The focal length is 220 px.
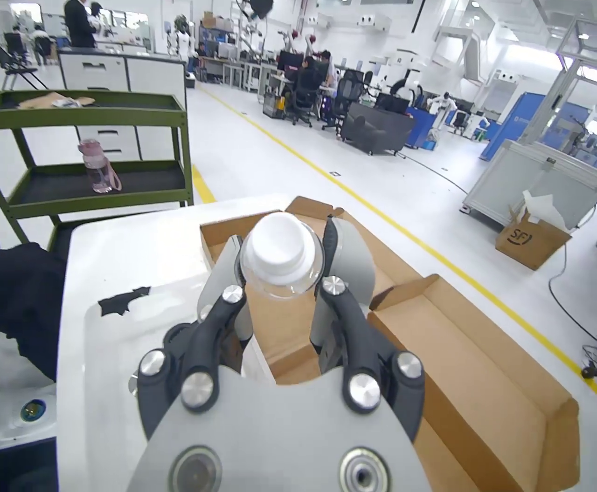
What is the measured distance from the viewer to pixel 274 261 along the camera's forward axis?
0.097 metres

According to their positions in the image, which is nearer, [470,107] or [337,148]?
[337,148]

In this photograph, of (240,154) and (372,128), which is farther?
(372,128)

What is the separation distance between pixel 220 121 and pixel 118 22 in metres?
3.230

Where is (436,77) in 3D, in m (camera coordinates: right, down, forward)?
(3.175, -3.490, 4.598)

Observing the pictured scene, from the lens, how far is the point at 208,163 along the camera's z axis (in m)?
2.145

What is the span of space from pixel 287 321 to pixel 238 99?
5.160 meters

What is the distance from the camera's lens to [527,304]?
1.370 meters

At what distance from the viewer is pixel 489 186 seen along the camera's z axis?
2013 millimetres

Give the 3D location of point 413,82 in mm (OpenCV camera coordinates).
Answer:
(1579, -1998, 2767)

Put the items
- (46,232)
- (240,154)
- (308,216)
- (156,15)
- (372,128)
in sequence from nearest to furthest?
(308,216) < (46,232) < (240,154) < (372,128) < (156,15)

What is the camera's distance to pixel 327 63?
3340 mm

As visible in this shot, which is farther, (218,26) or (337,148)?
(218,26)

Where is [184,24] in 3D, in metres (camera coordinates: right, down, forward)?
(-2.045, -4.043, 3.981)

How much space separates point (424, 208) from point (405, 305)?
2.114 metres

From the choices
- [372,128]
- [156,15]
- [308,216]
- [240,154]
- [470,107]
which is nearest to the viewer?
[308,216]

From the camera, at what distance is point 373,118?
3.130 m

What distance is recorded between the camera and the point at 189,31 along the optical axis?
161.85 inches

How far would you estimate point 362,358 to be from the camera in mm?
65

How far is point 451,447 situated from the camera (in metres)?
0.293

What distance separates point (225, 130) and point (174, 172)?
213.3cm

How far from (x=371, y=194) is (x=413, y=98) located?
2220 mm

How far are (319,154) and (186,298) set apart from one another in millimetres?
2815
